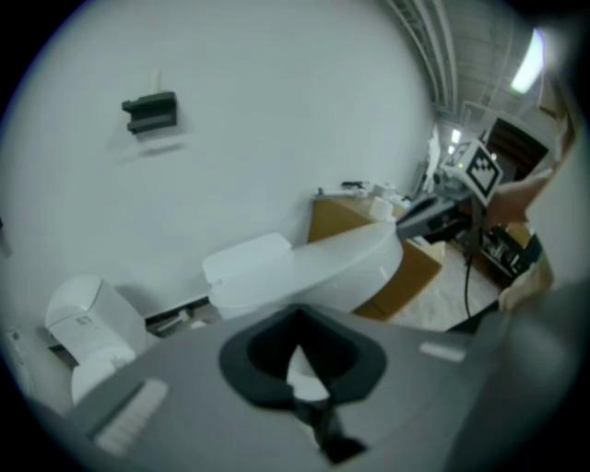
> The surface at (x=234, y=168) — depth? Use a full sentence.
The distance between the camera and the surface at (x=234, y=168) comes out to 533 mm.
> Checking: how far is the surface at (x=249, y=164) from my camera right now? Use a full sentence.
The estimated depth of the surface at (x=249, y=164) from the camera is 563 mm.
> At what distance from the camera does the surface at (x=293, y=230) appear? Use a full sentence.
The range from the camera to the surface at (x=293, y=230) is 966 mm.
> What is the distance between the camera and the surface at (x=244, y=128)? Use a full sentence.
From the lens, the surface at (x=244, y=128) is about 464 mm away.
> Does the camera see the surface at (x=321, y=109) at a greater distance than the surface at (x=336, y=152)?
no
